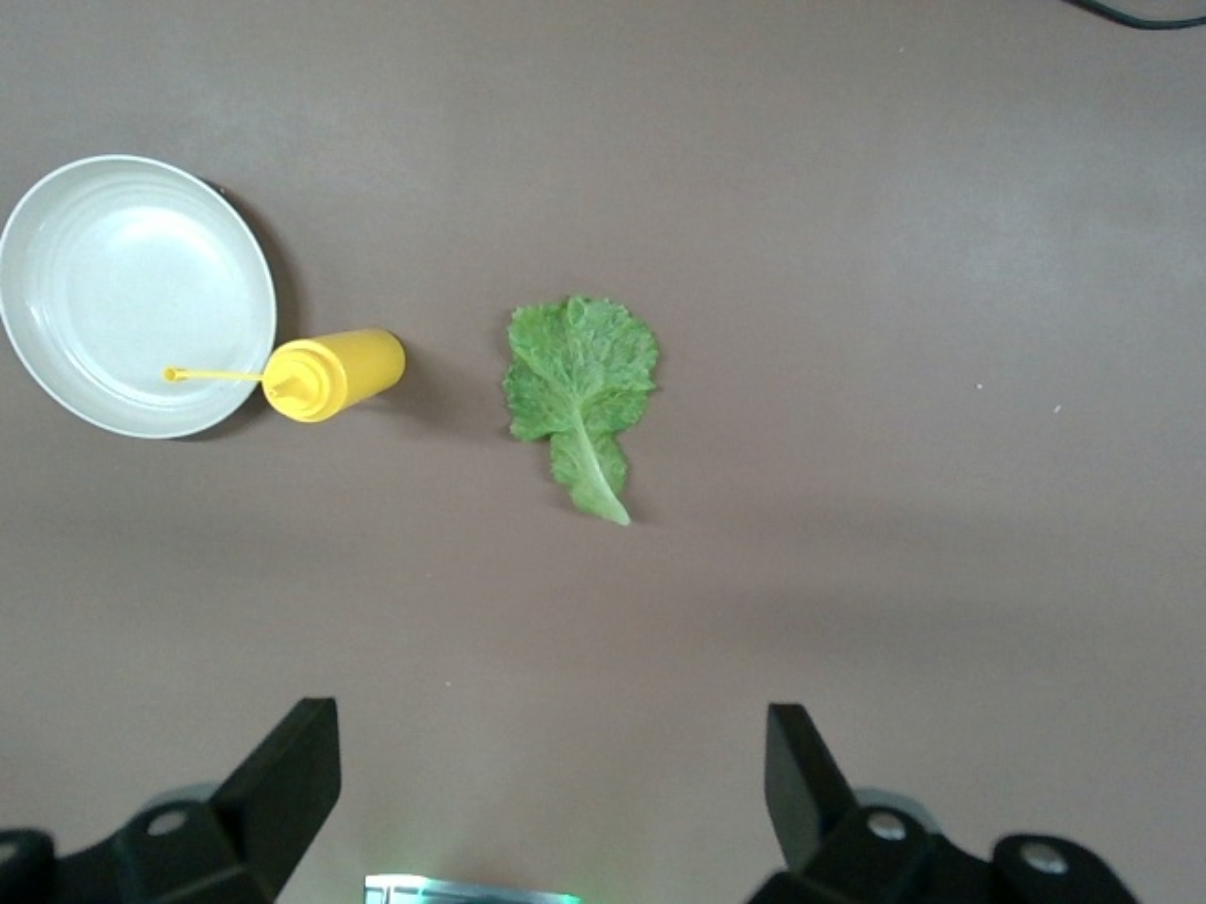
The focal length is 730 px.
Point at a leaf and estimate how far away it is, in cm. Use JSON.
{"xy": [585, 356], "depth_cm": 53.7}
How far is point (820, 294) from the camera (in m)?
0.543
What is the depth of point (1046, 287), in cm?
54.2
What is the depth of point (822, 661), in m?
0.608
